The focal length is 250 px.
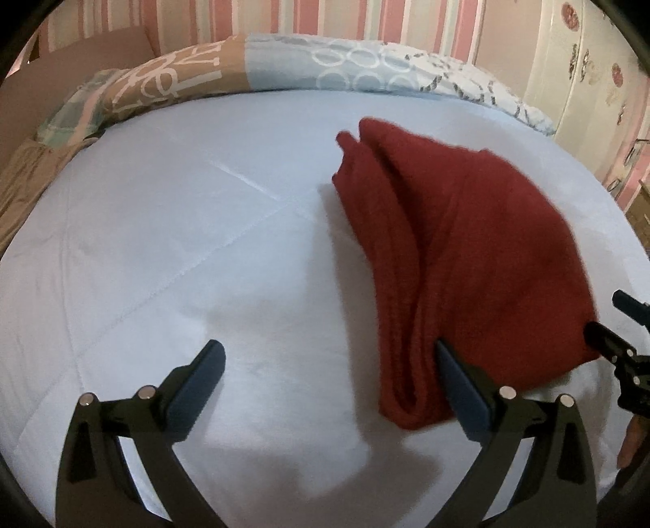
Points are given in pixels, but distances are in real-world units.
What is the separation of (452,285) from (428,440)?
9.6 centimetres

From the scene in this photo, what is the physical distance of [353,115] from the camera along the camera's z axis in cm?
43.3

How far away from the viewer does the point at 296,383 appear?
14.0cm

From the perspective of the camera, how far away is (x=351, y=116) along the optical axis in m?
0.427

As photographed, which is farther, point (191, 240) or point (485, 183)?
point (191, 240)

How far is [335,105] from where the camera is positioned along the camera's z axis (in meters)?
0.473

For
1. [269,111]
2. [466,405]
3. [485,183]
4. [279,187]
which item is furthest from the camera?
[269,111]

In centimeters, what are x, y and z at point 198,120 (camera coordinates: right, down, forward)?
(-28.2, -32.6, 43.3)

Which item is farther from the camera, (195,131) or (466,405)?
(195,131)

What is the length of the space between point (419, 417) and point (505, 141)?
2.256ft

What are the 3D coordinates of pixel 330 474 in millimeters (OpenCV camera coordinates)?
(3, 117, 105)

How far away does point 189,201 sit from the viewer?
0.803 feet

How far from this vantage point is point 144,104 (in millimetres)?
541

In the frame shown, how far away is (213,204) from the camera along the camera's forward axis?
241mm

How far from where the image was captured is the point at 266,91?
56.7cm

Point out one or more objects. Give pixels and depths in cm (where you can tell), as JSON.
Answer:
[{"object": "dark red folded cloth", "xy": [466, 252], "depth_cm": 13.0}, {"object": "light blue bed sheet", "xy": [183, 243], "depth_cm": 20.5}, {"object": "pink striped wall", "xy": [325, 20]}, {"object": "white wardrobe", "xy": [588, 81]}]

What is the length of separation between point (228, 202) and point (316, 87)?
21.76 inches

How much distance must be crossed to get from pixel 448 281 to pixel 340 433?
0.105m
